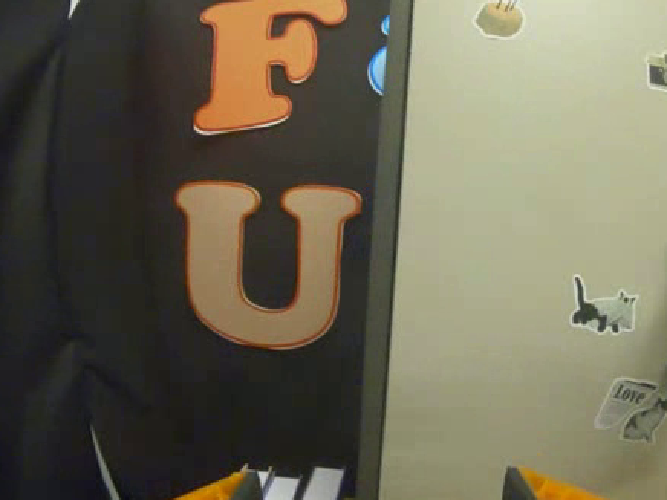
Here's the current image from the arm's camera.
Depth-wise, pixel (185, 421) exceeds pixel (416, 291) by 54.4 centimetres.
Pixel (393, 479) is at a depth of 32.6 centimetres.
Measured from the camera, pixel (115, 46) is 87.5 centimetres away.
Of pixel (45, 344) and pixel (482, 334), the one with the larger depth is pixel (45, 344).
